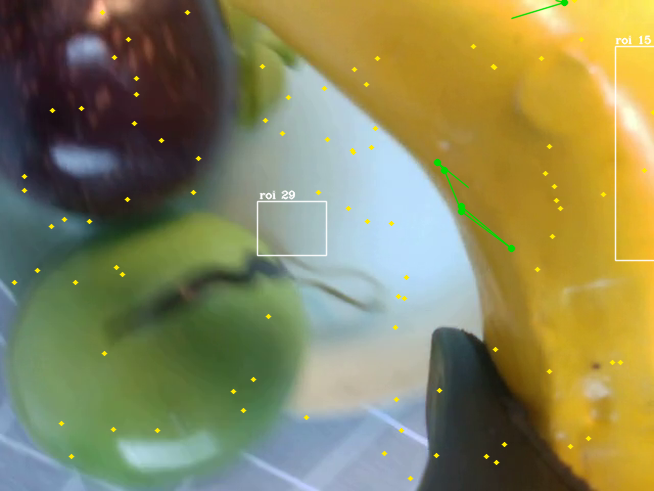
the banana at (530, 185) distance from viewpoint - 3 in
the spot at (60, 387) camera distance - 6 in
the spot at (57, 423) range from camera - 6 in
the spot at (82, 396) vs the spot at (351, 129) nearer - the spot at (82, 396)
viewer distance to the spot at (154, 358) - 6 in
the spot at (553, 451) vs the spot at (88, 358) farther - the spot at (88, 358)
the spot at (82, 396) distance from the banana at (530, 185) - 5 in
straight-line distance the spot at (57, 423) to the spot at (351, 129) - 5 in
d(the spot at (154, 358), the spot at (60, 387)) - 1 in
